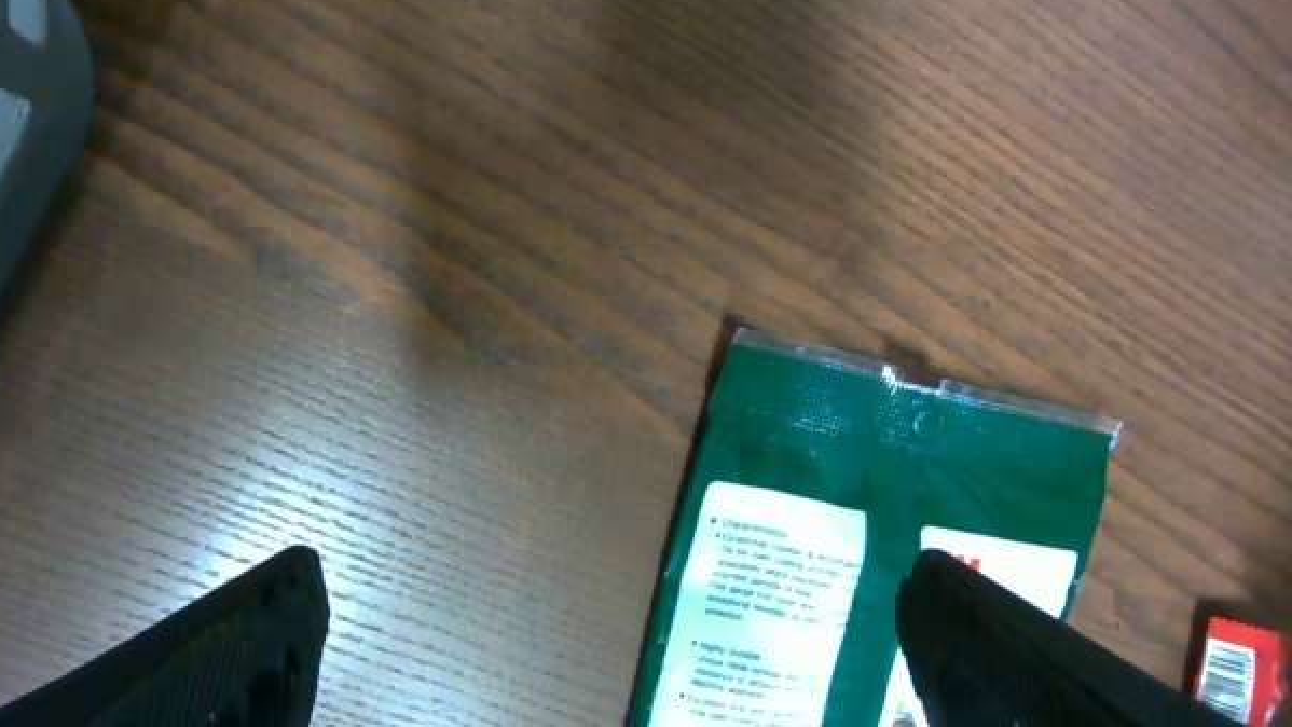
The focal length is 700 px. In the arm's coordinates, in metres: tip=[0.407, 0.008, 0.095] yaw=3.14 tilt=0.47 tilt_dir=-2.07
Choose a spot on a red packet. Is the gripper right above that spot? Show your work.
Red packet: pixel (1241, 676)
Where the gripper would land: (517, 442)
Gap right in the picture ≈ 0.265 m
Gap up in the picture ≈ -0.096 m
Picture right, in the arm's axes = (cos(yaw), sin(yaw)) = (cos(3.14), sin(3.14)) = (-1.000, 0.002)
Picture up, in the arm's axes = (-sin(yaw), cos(yaw)) = (-0.002, -1.000)
Move = gap right × picture right + gap up × picture up = 0.265 × (-1.000, 0.002) + (-0.096) × (-0.002, -1.000) = (-0.265, 0.097) m
Goal = tip + move = (0.407, 0.008) + (-0.265, 0.097) = (0.142, 0.105) m
Length of the move = √((-0.265)² + 0.097²) = 0.282 m
Lined up (within 0.02 m)? 0.282 ≥ 0.02, so no
